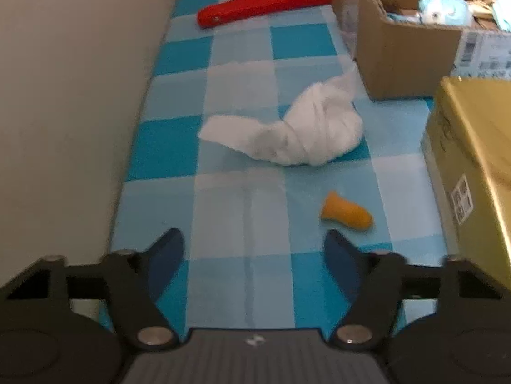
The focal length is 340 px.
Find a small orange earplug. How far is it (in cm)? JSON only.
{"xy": [346, 215], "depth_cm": 17.1}
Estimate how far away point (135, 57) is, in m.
0.26
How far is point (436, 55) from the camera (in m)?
0.19
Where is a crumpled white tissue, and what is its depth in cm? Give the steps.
Location: (295, 132)
Endpoints: (234, 150), (357, 112)
Apparent size = sqrt((357 - 234)^2 + (150 - 112)^2) = 129 px
Real size ≈ 7.7 cm
Distance from the camera = focal length * real size / apparent size = 340 * 7.7 / 129 = 20.3 cm
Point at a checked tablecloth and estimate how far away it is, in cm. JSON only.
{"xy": [240, 272], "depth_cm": 17.0}
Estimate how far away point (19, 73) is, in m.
0.12
